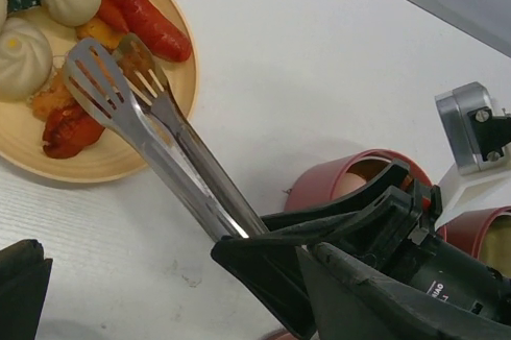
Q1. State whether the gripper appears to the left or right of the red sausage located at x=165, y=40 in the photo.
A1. right

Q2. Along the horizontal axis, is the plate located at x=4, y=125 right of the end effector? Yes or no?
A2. no

